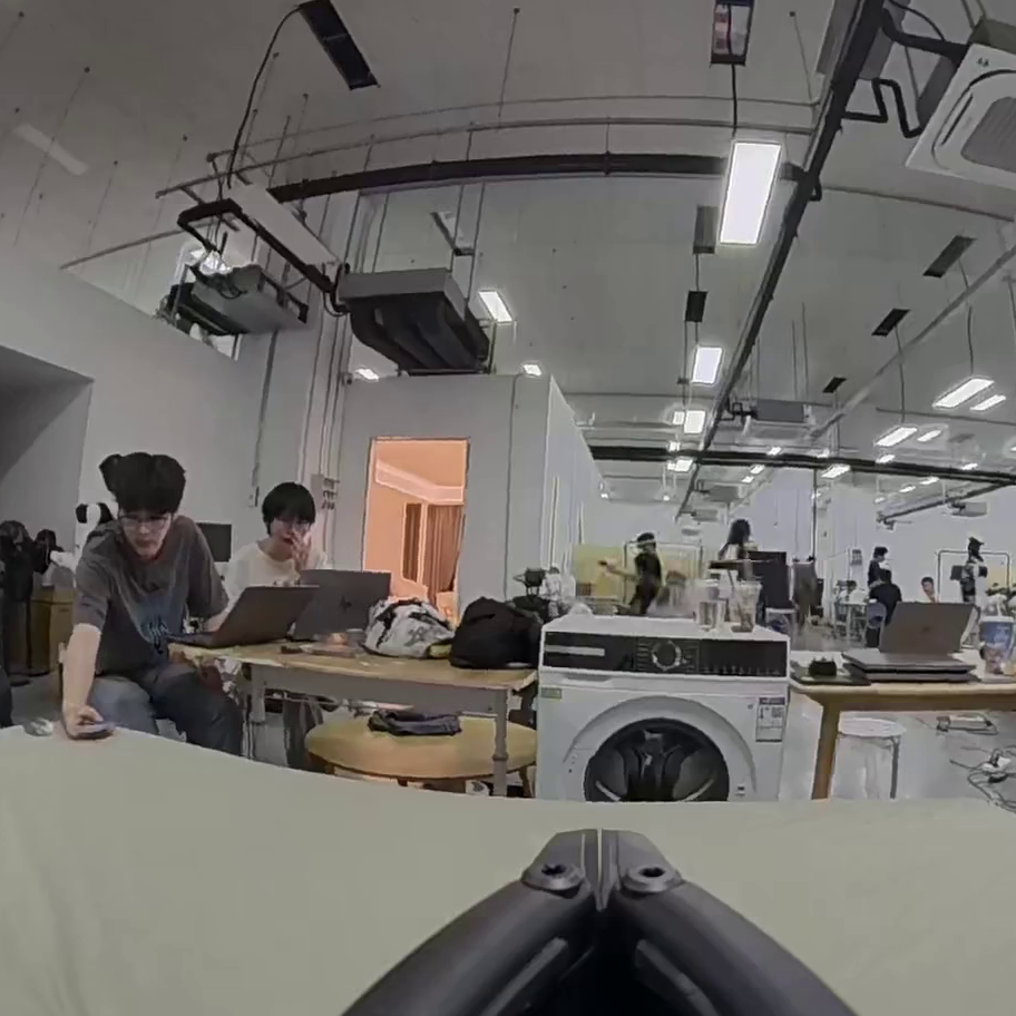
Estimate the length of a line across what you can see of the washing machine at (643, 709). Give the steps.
Actual size ≈ 57.9 cm
Edge pixels: (538, 705), (786, 715)
Size in pixels = √((786 - 538)² + (715 - 705)²) = 248 px
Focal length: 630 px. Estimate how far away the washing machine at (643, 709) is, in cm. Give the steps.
Distance from the camera = focal length × actual size / size in pixels = 630 × 57.9 / 248 = 147.1 cm
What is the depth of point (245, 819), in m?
0.817
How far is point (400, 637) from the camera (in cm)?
157.4
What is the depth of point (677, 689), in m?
1.418
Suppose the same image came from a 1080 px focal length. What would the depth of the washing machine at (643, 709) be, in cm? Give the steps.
Distance from the camera = focal length × actual size / size in pixels = 1080 × 57.9 / 248 = 252.1 cm
